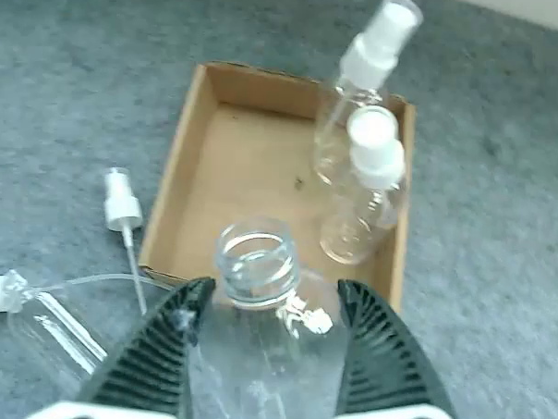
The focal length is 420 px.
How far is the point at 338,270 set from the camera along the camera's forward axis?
284 mm

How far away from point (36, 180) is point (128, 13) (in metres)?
0.165

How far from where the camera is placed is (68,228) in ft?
0.964

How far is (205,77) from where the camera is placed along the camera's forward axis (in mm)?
297

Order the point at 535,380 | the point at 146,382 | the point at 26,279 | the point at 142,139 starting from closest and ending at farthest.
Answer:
the point at 146,382 < the point at 535,380 < the point at 26,279 < the point at 142,139

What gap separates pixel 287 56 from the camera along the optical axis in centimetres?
35.0

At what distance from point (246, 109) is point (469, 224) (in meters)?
0.189

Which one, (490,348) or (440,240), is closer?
(490,348)

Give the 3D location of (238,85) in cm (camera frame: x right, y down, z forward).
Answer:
(-3.0, -9.1, 30.8)

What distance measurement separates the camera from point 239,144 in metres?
0.318

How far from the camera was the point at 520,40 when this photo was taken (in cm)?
36.0

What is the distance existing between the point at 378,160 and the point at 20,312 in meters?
0.248

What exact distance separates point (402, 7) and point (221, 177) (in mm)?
171

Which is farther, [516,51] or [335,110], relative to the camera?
[516,51]

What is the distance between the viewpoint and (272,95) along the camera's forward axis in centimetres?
31.1

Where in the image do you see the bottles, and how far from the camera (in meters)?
[357,210], 0.221 meters

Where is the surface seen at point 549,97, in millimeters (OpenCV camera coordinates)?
(224, -93, 340)

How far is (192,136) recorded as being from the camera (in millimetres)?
290
